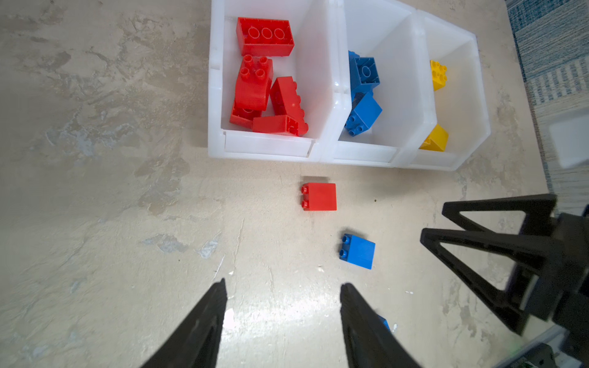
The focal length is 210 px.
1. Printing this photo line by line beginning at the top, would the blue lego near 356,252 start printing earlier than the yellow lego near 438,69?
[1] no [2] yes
1
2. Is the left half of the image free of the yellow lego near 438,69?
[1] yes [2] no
1
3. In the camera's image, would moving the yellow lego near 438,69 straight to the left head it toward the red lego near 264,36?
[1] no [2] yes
2
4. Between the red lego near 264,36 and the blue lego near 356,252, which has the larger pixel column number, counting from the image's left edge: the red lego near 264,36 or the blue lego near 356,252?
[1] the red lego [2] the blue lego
2
